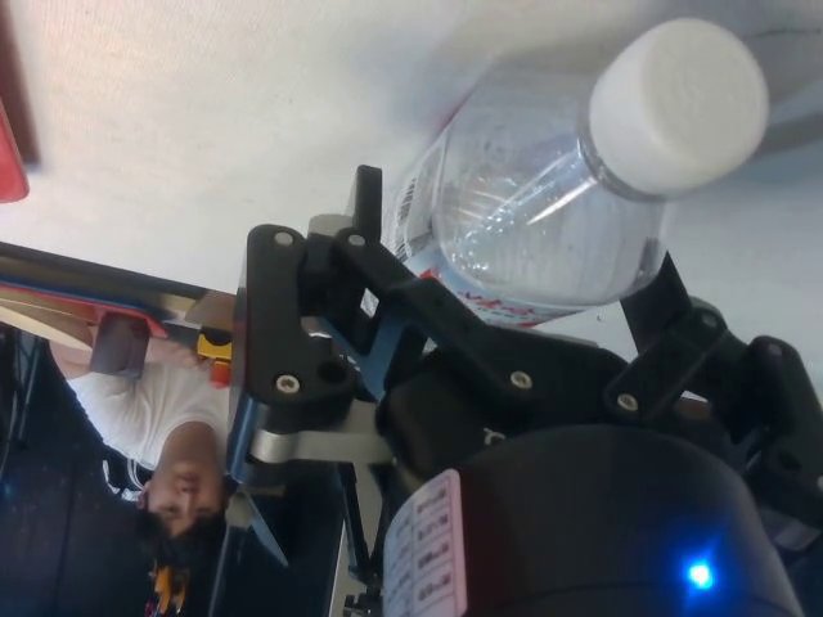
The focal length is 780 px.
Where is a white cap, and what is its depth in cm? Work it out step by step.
Pixel: (678, 109)
Endpoints: (633, 42), (722, 175)
Size in the image = √((722 - 633)² + (175 - 42)²) = 160 px
Physical size ≈ 3.1 cm
Depth = focal length × physical size / size in the image = 780 × 3.1 / 160 = 15.1 cm
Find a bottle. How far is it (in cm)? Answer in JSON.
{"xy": [533, 208], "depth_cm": 18.7}
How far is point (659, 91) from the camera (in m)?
0.148
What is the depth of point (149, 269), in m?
0.594
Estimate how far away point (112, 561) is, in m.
4.414
